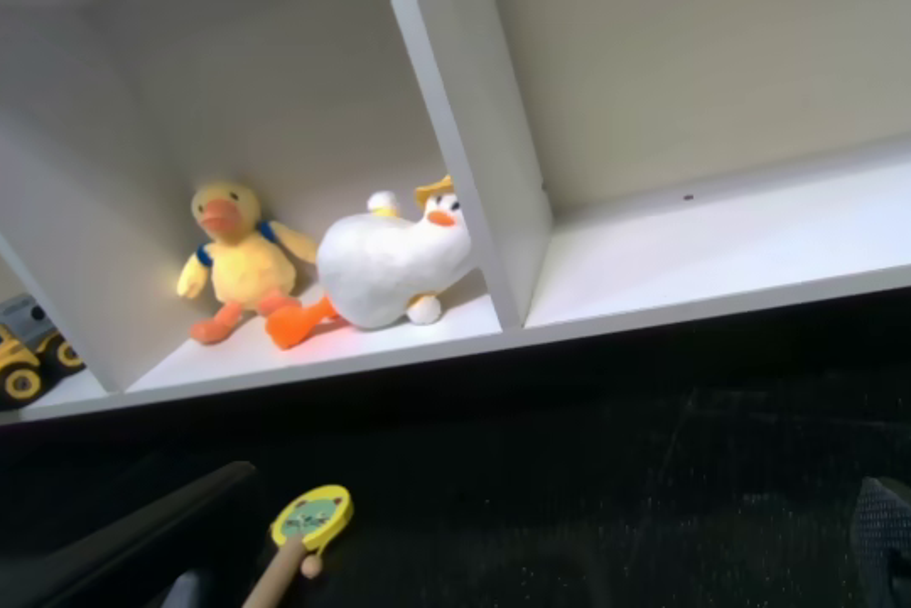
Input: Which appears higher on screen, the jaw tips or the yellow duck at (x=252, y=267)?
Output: The yellow duck at (x=252, y=267)
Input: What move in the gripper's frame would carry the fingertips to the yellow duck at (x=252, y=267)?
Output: 23.3 cm left, 11.0 cm down, 33.5 cm forward
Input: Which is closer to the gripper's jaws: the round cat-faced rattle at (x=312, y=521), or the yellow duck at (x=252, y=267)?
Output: The round cat-faced rattle
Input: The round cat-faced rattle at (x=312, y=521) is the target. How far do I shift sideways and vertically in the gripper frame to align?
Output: 13.5 cm left, 20.0 cm down
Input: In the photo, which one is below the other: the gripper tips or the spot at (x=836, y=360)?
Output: The gripper tips
